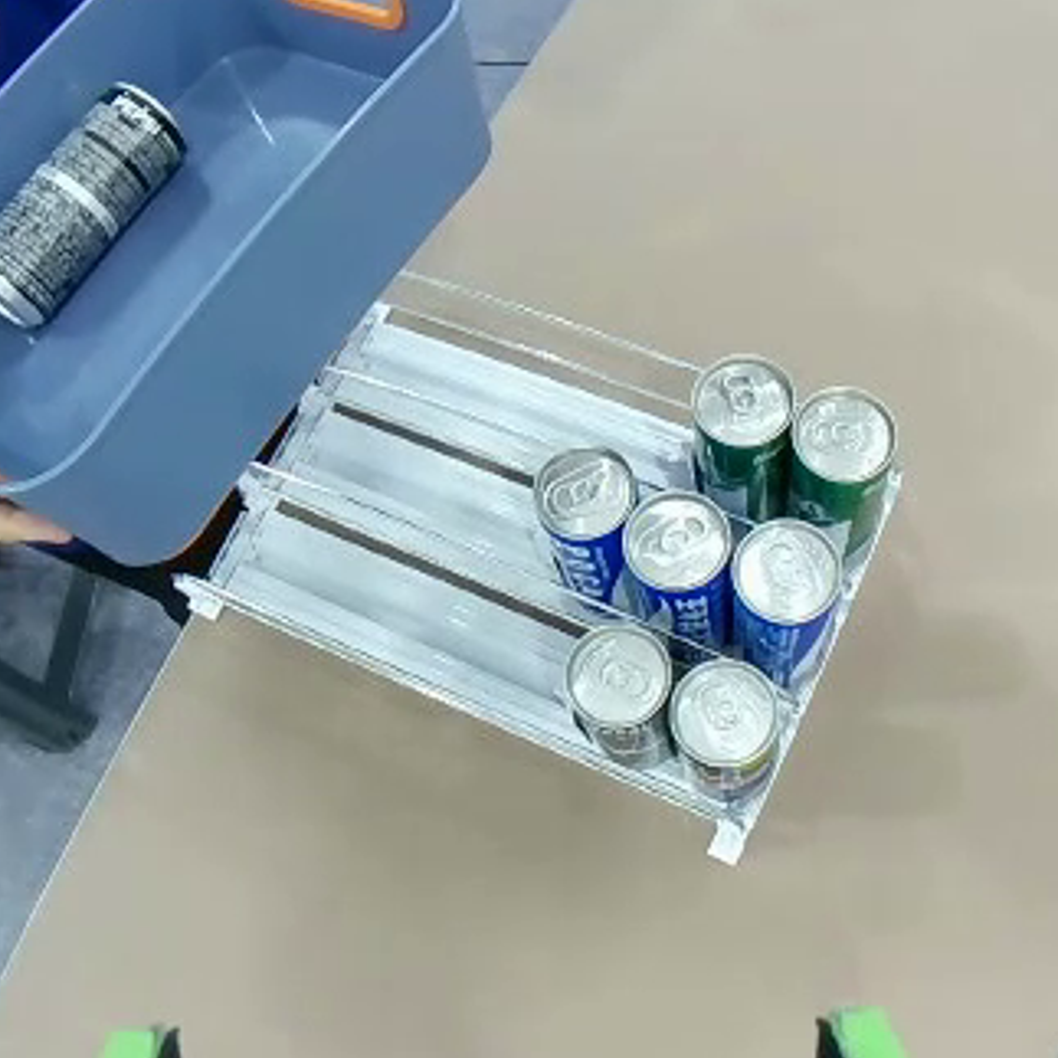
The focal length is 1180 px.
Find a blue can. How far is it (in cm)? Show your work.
Position in the image: (676, 548)
Edges: (629, 569), (727, 572)
Apparent size = √((727 − 629)² + (572 − 569)²) = 98 px
Real size ≈ 4.6 cm
Depth = focal length × real size ÷ apparent size = 1180 × 4.6 ÷ 98 = 55.4 cm
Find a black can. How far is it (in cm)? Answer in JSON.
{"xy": [122, 155], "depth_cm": 48.6}
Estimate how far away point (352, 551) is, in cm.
73.4
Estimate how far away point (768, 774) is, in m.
0.63
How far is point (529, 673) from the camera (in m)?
0.69
